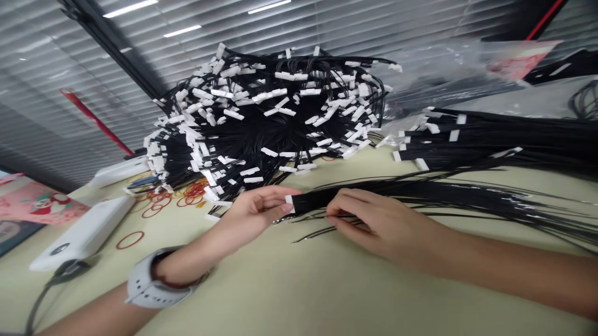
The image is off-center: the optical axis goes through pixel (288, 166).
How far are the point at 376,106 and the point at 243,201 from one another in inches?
16.01

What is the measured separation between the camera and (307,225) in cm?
20.1

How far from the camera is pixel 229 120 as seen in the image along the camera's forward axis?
26.3cm

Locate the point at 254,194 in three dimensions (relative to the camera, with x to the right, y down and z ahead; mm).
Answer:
(-41, 45, 179)

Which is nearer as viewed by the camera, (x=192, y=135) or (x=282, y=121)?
(x=192, y=135)

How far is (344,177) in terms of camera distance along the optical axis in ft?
0.849

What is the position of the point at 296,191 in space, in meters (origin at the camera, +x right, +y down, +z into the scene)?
(0.012, 0.042, 0.190)

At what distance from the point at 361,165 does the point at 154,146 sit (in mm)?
447

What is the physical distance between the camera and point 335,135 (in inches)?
10.79

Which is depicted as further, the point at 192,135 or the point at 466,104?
the point at 466,104

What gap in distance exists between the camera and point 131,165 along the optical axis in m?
0.453

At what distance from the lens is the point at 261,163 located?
0.269 meters

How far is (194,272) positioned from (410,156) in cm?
37.2

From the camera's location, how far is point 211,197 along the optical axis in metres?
0.228

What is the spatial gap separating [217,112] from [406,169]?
0.360 meters

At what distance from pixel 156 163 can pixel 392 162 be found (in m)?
0.497

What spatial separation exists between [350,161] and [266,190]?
198 millimetres

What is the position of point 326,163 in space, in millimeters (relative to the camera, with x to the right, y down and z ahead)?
(80, -9, 306)

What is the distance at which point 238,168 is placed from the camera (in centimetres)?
25.4

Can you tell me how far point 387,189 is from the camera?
0.210 m

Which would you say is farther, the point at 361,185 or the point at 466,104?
the point at 466,104
